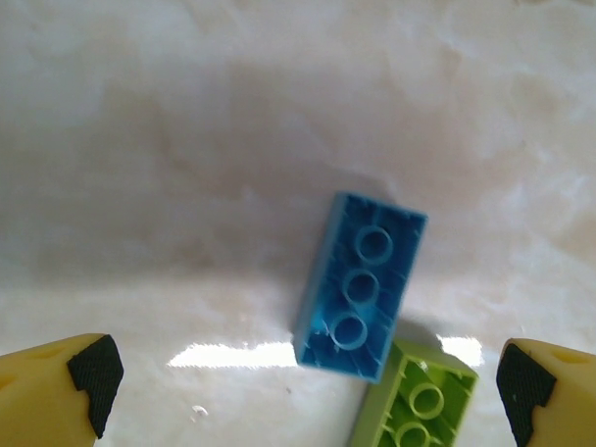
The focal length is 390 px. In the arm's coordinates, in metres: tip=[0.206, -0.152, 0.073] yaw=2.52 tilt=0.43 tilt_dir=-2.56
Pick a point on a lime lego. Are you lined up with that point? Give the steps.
Lime lego: pixel (419, 408)
Going straight down, the gripper lands at: (282, 290)
Gap right in the image ~ 0.051 m
Gap up in the image ~ -0.042 m
Image right, in the arm's axes = (cos(yaw), sin(yaw)) = (cos(2.52), sin(2.52)) = (-0.813, 0.582)
Image up, in the arm's axes = (-sin(yaw), cos(yaw)) = (-0.582, -0.813)
Move = gap right * image right + gap up * image up = 0.051 * (-0.813, 0.582) + (-0.042) * (-0.582, -0.813) = (-0.017, 0.064) m
Goal = tip + move = (0.206, -0.152) + (-0.017, 0.064) = (0.189, -0.088) m
Length of the move = sqrt((-0.017)**2 + 0.064**2) = 0.066 m
Lined up (within 0.02 m)? 0.066 >= 0.02, so no
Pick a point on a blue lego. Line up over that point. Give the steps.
Blue lego: pixel (360, 288)
Going straight down, the gripper lands at: (282, 290)
Gap right in the image ~ 0.027 m
Gap up in the image ~ 0.006 m
Image right, in the arm's axes = (cos(yaw), sin(yaw)) = (cos(2.52), sin(2.52)) = (-0.813, 0.582)
Image up, in the arm's axes = (-sin(yaw), cos(yaw)) = (-0.582, -0.813)
Move = gap right * image right + gap up * image up = 0.027 * (-0.813, 0.582) + 0.006 * (-0.582, -0.813) = (-0.025, 0.011) m
Goal = tip + move = (0.206, -0.152) + (-0.025, 0.011) = (0.181, -0.141) m
Length of the move = sqrt((-0.025)**2 + 0.011**2) = 0.027 m
Lined up before the move (within 0.02 m)? 0.027 >= 0.02, so no
